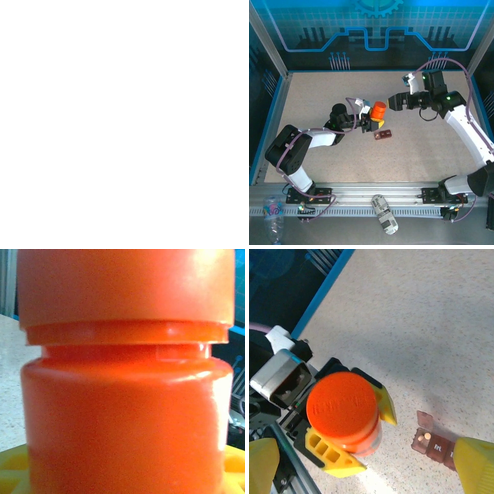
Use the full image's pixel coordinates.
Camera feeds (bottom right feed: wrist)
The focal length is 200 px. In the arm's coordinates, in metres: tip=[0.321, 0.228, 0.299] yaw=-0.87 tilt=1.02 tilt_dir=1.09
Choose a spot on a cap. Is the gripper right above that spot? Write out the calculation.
Cap: pixel (343, 410)
Where the gripper would land: (462, 462)
Error right in the image ≈ -0.033 m
Error up in the image ≈ 0.028 m
Image right, in the arm's axes = (cos(yaw), sin(yaw)) = (cos(-0.87), sin(-0.87)) = (0.645, -0.764)
Image up, in the arm's axes = (-sin(yaw), cos(yaw)) = (0.764, 0.645)
Move = error right × image right + error up × image up = -0.033 × (0.645, -0.764) + 0.028 × (0.764, 0.645) = (0.000, 0.043) m
Goal = tip + move = (0.321, 0.228) + (0.000, 0.043) = (0.321, 0.271) m
Length of the move = √(0.000² + 0.043²) = 0.043 m
Lined up (within 0.02 m)? 0.043 ≥ 0.02, so no
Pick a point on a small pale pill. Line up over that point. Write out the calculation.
Small pale pill: pixel (427, 435)
Where the gripper would land: (462, 462)
Error right in the image ≈ -0.043 m
Error up in the image ≈ 0.041 m
Image right, in the arm's axes = (cos(yaw), sin(yaw)) = (cos(-0.87), sin(-0.87)) = (0.645, -0.764)
Image up, in the arm's axes = (-sin(yaw), cos(yaw)) = (0.764, 0.645)
Move = error right × image right + error up × image up = -0.043 × (0.645, -0.764) + 0.041 × (0.764, 0.645) = (0.004, 0.059) m
Goal = tip + move = (0.321, 0.228) + (0.004, 0.059) = (0.325, 0.287) m
Length of the move = √(0.004² + 0.059²) = 0.059 m
Lined up before moving (within 0.02 m)? 0.059 ≥ 0.02, so no
